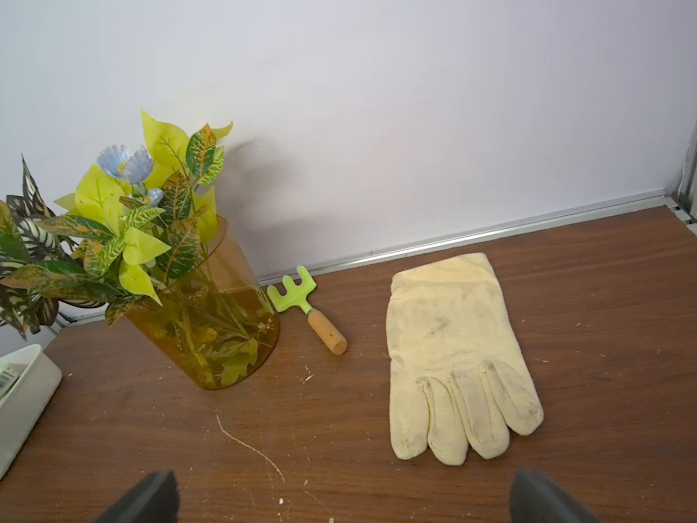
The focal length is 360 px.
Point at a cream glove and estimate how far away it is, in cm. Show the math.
Position in the image: (456, 354)
Opposite edges: (390, 380), (518, 345)
Size in pixels = sqrt((518 - 390)**2 + (380 - 345)**2) = 133 px
Real size ~ 13.3 cm
Depth = focal length * real size / size in pixels = 360 * 13.3 / 133 = 36.0 cm
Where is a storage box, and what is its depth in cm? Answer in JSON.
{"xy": [17, 410], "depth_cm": 56.7}
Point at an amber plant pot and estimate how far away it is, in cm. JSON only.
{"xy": [208, 342], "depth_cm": 45.0}
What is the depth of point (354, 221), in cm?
55.8
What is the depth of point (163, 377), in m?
0.576
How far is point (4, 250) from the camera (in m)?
0.347
